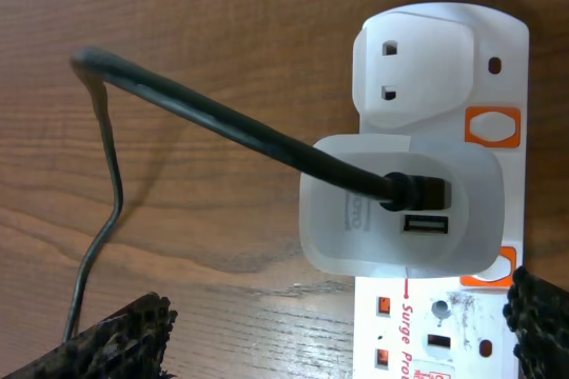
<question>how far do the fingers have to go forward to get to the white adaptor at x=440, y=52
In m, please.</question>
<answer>0.070 m.</answer>
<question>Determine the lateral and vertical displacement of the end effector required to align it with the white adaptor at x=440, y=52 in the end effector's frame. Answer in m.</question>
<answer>Right by 0.045 m, up by 0.064 m.</answer>
